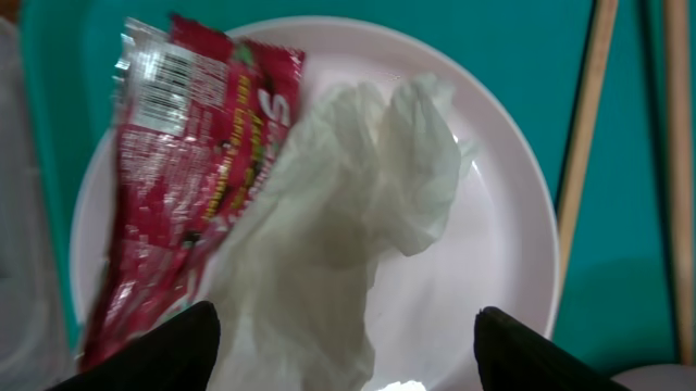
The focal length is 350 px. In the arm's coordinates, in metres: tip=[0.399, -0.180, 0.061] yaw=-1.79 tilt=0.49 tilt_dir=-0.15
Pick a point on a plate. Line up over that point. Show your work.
Plate: at (489, 266)
Spot straight below the gripper: (351, 278)
Offset right in the picture: about 0.060 m
Offset up in the picture: about 0.006 m
Picture right, in the arm's axes = (cos(yaw), sin(yaw)) = (cos(-1.79), sin(-1.79)) = (-0.217, -0.976)
Picture up, in the arm's axes = (-sin(yaw), cos(yaw)) = (0.976, -0.217)
Move = offset right * picture right + offset up * picture up = 0.060 * (-0.217, -0.976) + 0.006 * (0.976, -0.217) = (-0.007, -0.060) m
Goal = tip + move = (0.399, -0.180) + (-0.007, -0.060) = (0.392, -0.240) m
Length of the move = sqrt((-0.007)^2 + (-0.060)^2) = 0.060 m
Lined up before the move (within 0.02 m)? 0.060 >= 0.02, so no
